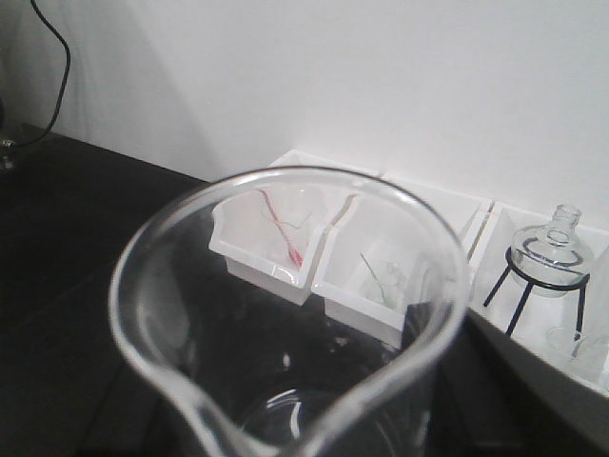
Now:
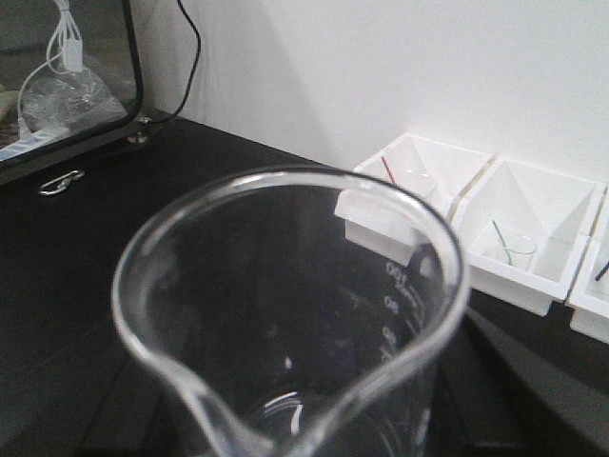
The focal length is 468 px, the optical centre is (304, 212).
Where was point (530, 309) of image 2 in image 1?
hidden
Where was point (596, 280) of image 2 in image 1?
[484, 306]
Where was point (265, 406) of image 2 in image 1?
moved
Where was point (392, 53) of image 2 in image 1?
[268, 64]
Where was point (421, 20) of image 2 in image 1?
[292, 27]
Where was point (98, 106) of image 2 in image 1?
out of view
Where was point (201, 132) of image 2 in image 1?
[82, 152]
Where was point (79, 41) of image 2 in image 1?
out of view
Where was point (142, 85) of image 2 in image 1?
[3, 106]
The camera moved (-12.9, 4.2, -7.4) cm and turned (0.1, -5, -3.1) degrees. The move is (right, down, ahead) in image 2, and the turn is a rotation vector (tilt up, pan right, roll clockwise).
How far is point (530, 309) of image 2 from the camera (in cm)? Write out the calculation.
Match in image 1: hidden, so can't triangulate
Depth ≈ 61.5 cm
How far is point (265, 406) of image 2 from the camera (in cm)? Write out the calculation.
Match in image 1: it moved, so can't triangulate
Depth ≈ 11.6 cm
